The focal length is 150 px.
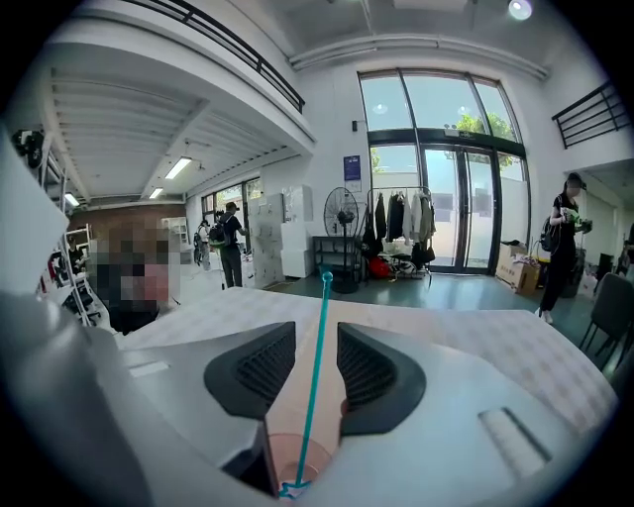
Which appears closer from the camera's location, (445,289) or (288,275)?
(445,289)

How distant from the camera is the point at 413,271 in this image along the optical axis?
2.096m

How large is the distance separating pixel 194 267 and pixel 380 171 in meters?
5.952

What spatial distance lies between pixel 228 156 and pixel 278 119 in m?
1.838

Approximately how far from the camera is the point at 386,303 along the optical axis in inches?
65.35

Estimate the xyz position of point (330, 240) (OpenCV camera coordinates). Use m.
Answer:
(0.240, -0.182, 2.597)

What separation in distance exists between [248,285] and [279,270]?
0.741 meters

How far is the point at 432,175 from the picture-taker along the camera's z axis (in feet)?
6.893

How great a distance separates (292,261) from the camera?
8.737 ft

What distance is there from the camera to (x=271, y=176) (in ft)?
9.950

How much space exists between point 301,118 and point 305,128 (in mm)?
183

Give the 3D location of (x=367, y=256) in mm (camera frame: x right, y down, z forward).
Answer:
(818, 105, 2351)

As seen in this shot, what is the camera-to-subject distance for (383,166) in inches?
93.82

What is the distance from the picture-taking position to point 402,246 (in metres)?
2.464

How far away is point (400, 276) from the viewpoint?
232.5cm

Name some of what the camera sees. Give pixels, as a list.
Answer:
- thin teal stick (315, 366)
- clear pinkish cup (294, 463)

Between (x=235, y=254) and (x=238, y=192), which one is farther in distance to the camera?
(x=238, y=192)

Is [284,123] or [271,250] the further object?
[271,250]
